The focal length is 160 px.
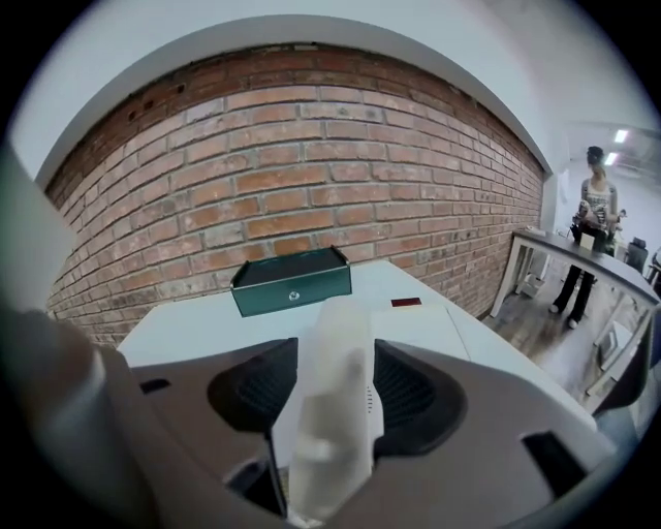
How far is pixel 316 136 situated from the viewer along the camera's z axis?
0.339 m

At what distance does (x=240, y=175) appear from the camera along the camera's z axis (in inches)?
12.80

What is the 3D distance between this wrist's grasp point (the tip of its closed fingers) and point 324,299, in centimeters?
22.6

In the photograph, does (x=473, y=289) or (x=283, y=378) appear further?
(x=473, y=289)

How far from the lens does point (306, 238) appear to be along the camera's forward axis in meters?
0.425

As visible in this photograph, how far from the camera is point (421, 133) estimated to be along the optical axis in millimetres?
397

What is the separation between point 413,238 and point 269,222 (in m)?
0.478

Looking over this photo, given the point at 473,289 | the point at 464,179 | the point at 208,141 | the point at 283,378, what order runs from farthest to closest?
1. the point at 473,289
2. the point at 464,179
3. the point at 208,141
4. the point at 283,378

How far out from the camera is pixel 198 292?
0.388m

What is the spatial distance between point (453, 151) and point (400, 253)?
483 millimetres

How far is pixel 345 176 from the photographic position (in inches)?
15.51

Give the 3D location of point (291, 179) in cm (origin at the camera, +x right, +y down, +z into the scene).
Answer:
(-10.8, -21.6, 36.3)

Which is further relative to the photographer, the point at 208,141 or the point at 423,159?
the point at 423,159

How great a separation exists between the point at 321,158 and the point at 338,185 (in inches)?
3.31

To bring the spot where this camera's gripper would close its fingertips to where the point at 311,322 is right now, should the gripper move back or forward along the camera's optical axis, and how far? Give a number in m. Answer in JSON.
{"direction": "forward", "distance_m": 0.172}

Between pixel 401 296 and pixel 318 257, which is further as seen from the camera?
pixel 318 257

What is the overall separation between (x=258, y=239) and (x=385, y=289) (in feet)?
1.148

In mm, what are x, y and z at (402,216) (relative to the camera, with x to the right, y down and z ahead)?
(226, -157, 481)

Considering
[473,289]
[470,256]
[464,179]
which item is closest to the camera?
[464,179]

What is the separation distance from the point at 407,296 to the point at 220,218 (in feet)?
1.622

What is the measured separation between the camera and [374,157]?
1.293 ft

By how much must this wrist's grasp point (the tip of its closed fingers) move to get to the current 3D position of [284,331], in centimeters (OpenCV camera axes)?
(-8.2, 6.9, 15.5)

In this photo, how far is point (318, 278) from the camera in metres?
0.313

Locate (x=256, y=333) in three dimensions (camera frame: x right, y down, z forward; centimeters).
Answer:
(-14.4, 13.0, 26.0)

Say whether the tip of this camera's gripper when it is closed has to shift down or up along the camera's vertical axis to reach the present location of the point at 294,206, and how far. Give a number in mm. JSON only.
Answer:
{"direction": "up", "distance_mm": 204}

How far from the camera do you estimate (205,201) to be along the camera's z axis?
0.320 m

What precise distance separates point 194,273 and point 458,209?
0.986 m
